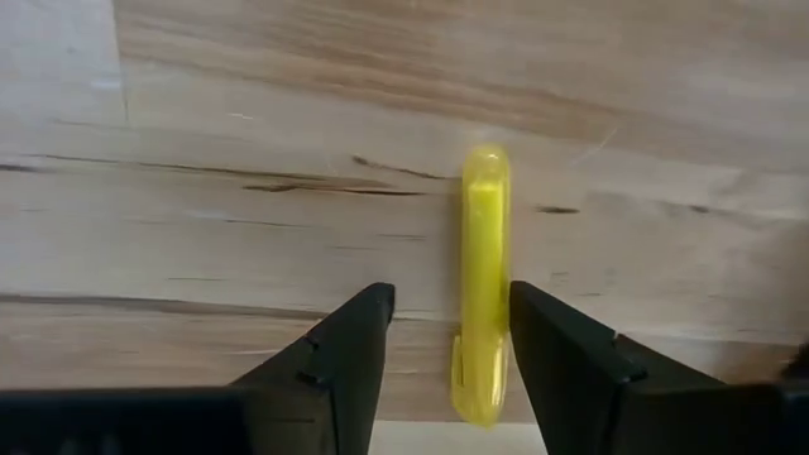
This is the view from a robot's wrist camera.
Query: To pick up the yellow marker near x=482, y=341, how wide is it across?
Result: 1.2 cm
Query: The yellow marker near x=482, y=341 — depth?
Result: 10.4 cm
